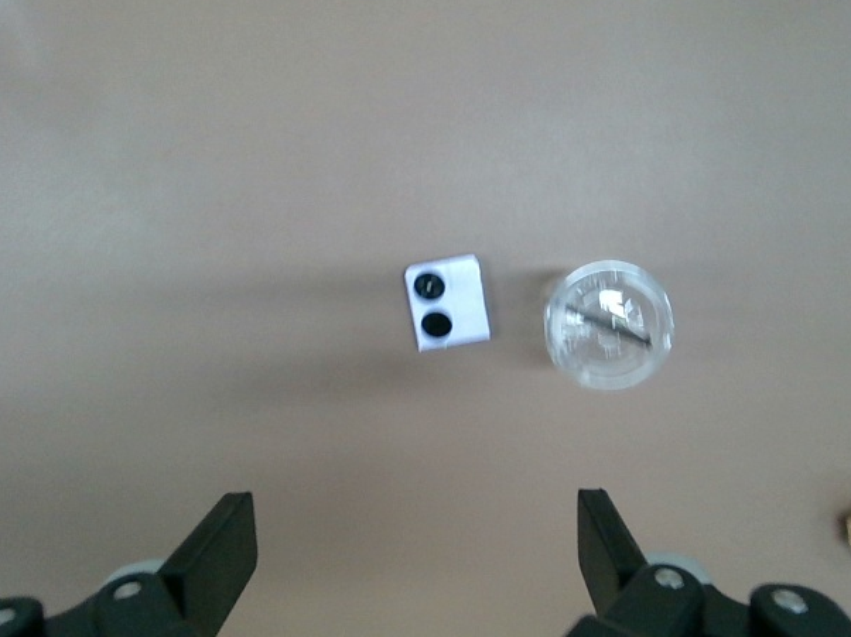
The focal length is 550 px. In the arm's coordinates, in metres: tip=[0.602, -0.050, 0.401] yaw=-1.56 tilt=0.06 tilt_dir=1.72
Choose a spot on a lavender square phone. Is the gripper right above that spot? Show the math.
Lavender square phone: at (450, 302)
Going straight down, the gripper lands at: (461, 309)
Offset right in the picture ≈ -0.012 m
Offset up in the picture ≈ 0.007 m
Picture right, in the arm's axes = (cos(yaw), sin(yaw)) = (cos(-1.56), sin(-1.56)) = (0.011, -1.000)
Picture up, in the arm's axes = (-sin(yaw), cos(yaw)) = (1.000, 0.011)
Move = offset right * picture right + offset up * picture up = -0.012 * (0.011, -1.000) + 0.007 * (1.000, 0.011) = (0.007, 0.012) m
Target = tip + move = (0.602, -0.050) + (0.007, 0.012) = (0.609, -0.038) m
Distance to move = sqrt(0.007^2 + 0.012^2) = 0.014 m
Lined up (within 0.02 m)? 0.014 < 0.02, so yes
